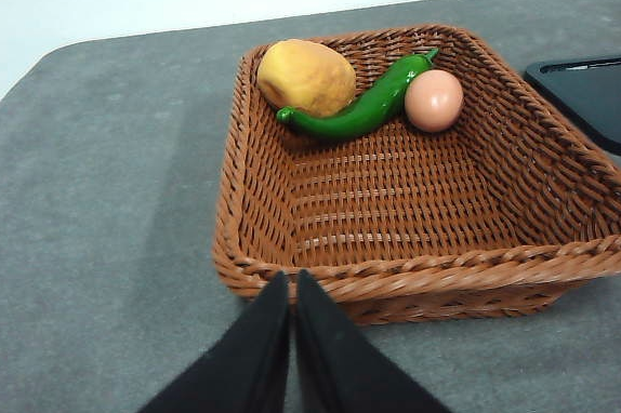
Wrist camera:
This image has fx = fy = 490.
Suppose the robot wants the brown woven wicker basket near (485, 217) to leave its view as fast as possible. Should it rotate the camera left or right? left
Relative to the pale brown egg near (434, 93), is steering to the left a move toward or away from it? away from
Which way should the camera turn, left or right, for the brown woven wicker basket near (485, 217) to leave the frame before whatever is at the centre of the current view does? left
